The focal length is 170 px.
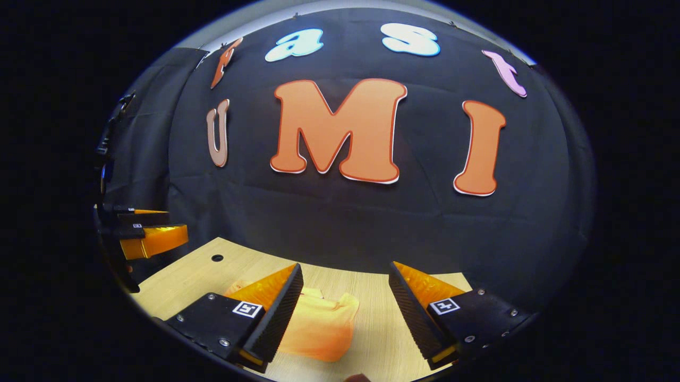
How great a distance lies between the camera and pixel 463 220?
1.298 feet

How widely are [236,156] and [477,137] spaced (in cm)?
72.9

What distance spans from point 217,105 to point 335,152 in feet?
1.756

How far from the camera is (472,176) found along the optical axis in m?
0.350

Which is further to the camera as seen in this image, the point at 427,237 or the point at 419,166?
the point at 427,237

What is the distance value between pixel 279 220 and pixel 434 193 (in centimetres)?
46.7

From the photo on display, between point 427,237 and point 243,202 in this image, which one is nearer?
point 427,237

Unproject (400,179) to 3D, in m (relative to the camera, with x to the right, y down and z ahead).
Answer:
(0.143, -0.045, 0.396)

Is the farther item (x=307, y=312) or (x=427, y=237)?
(x=427, y=237)

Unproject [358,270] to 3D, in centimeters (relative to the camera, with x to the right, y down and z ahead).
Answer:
(5.9, 29.7, 53.6)

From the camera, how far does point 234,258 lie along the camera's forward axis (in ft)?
1.745

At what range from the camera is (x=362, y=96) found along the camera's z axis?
1.136ft

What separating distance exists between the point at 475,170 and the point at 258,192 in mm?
639

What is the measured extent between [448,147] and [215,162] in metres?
0.756

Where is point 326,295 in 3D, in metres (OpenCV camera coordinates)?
(-0.044, 0.335, 0.421)

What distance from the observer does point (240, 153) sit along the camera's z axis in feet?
1.544

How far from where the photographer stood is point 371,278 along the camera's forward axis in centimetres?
50.9

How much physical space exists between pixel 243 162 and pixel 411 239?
589mm

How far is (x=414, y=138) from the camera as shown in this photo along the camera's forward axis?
0.357m

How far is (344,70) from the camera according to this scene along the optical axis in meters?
0.331

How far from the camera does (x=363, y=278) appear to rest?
20.11 inches
